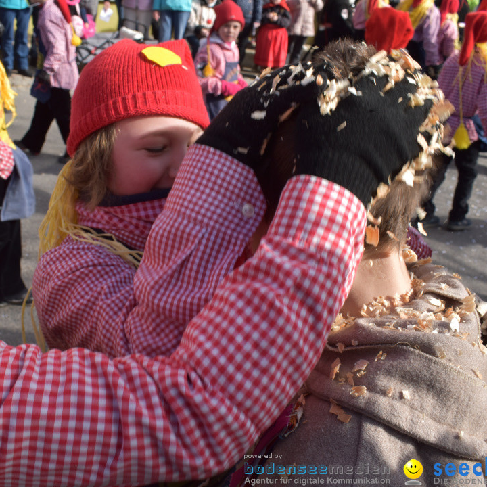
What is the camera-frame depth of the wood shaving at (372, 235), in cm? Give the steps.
Edge pixels: (371, 225), (372, 245)
Real span across the line of sight: about 4.2 cm
Span in pixels = sqrt((372 - 371)^2 + (245 - 225)^2) = 20 px
Focal length: about 500 px
Depth = focal length * real span / span in pixels = 500 * 4.2 / 20 = 105.0 cm
